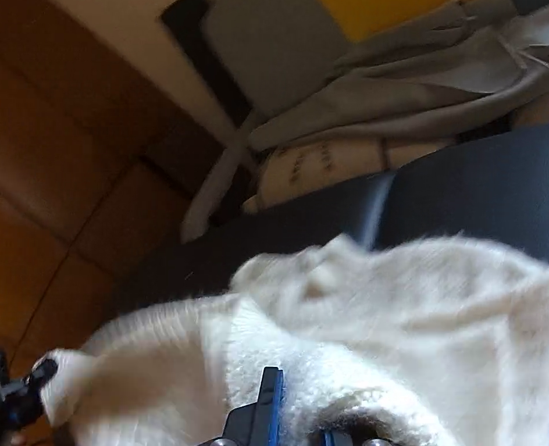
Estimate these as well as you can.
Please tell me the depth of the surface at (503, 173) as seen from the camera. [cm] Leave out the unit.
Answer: 27.1
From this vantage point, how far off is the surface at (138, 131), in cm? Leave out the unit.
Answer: 121.1
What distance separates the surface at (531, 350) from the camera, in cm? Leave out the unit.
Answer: 16.4
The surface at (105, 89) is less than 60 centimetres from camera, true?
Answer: No
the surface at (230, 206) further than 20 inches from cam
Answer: Yes
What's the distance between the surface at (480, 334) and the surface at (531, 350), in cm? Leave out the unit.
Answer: 3.7
